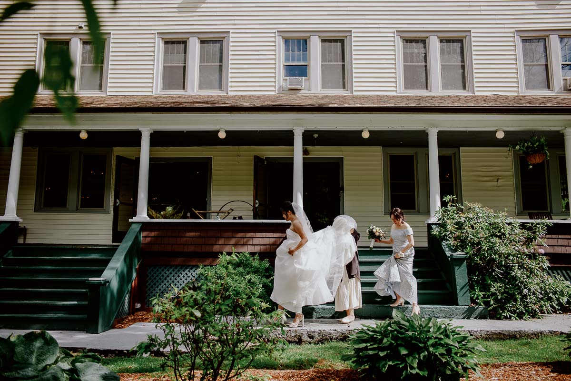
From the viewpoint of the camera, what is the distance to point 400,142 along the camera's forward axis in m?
10.5

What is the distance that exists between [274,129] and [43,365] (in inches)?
268

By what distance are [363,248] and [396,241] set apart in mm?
2003

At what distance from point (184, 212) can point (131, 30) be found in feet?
17.3

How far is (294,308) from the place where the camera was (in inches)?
254

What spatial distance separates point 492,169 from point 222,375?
947cm

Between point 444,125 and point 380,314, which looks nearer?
point 380,314

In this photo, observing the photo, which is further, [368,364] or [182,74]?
[182,74]

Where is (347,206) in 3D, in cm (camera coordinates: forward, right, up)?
(1073, 165, -44)

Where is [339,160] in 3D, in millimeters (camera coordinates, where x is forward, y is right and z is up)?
(10961, 1462, 825)

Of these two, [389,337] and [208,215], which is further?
[208,215]

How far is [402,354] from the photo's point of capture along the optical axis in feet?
11.5

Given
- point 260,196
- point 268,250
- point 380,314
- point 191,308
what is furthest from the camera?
point 260,196

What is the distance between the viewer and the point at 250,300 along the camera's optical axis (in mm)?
3514

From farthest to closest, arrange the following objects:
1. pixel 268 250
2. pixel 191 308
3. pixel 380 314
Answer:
1. pixel 268 250
2. pixel 380 314
3. pixel 191 308

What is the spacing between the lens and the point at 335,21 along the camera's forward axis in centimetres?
1088

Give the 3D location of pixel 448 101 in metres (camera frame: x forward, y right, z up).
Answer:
(9.30, 3.78, 2.06)

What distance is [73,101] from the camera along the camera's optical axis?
3.39ft

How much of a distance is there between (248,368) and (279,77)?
7963 millimetres

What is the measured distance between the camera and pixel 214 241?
852 centimetres

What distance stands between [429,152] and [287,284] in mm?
4547

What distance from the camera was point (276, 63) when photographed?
1080cm

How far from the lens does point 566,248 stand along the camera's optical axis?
816 centimetres
